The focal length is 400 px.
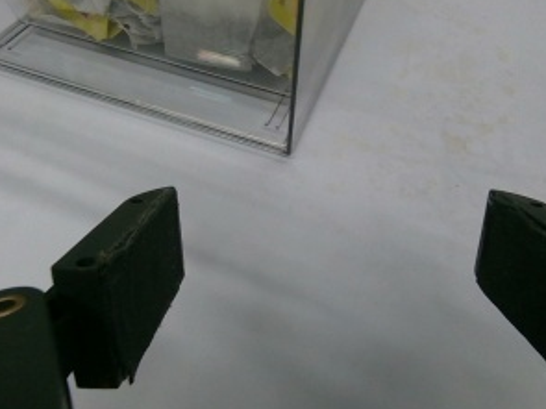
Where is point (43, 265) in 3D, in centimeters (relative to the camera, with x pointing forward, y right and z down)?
(13.8, -7.6, 2.0)

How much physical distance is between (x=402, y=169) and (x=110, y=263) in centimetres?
12.6

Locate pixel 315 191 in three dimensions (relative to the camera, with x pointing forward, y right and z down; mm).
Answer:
(155, 17, -5)

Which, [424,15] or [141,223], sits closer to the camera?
[141,223]

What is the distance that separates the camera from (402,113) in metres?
0.178

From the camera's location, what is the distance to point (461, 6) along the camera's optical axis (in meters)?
0.226

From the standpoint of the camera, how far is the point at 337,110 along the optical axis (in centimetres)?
17.8

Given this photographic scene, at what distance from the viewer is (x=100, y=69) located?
189mm

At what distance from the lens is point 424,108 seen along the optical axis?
180mm

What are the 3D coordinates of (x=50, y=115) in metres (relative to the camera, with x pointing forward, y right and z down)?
(0.174, -0.094, -0.038)

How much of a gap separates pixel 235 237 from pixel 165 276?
57mm

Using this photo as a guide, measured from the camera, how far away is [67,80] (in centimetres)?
18.4

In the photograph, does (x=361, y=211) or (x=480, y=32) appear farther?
(x=480, y=32)

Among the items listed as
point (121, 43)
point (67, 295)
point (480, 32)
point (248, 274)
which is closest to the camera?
point (67, 295)

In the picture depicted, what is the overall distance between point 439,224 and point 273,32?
0.314 feet

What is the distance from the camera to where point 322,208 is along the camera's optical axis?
151 mm

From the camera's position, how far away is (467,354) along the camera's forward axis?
0.123 metres

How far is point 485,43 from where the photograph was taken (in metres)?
0.208

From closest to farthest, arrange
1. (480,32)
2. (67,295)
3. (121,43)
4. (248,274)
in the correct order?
(67,295) < (248,274) < (121,43) < (480,32)

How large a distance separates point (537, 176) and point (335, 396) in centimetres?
12.1

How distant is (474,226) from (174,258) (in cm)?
11.2

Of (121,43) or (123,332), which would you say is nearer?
(123,332)

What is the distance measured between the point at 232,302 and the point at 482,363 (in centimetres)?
8.1
